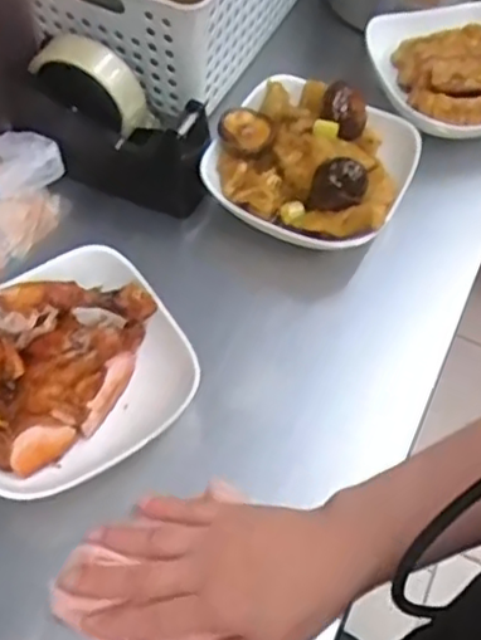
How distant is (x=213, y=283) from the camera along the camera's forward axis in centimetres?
68.0

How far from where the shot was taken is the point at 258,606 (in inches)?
16.63

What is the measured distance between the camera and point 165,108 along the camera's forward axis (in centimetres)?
63.8

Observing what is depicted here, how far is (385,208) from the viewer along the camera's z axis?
0.566 metres

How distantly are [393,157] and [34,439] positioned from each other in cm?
34.2

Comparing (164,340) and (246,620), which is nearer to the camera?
(246,620)

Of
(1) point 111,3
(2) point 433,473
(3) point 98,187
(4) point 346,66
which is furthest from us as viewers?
(4) point 346,66

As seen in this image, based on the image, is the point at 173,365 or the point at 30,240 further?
the point at 30,240

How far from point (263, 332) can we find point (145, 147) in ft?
0.703

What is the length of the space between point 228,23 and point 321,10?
17.5 centimetres

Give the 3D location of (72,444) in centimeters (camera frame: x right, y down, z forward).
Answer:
(-10.5, 7.7, 49.9)

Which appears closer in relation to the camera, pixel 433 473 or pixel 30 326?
pixel 433 473

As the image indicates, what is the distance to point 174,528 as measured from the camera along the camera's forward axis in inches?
18.31

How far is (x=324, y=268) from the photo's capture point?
594 millimetres

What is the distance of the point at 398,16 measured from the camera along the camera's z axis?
2.191 feet

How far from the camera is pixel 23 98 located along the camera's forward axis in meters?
0.600

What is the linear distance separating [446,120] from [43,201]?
0.329 meters

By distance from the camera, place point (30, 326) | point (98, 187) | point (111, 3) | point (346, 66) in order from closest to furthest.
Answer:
point (30, 326), point (111, 3), point (98, 187), point (346, 66)

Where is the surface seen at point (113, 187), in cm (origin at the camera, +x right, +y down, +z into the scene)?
(-10.2, -10.6, 62.3)

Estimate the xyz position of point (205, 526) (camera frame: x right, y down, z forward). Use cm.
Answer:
(-2.0, 11.8, 46.2)

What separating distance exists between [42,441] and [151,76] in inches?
11.91

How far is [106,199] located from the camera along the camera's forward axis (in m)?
0.634

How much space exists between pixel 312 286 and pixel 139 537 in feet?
0.780
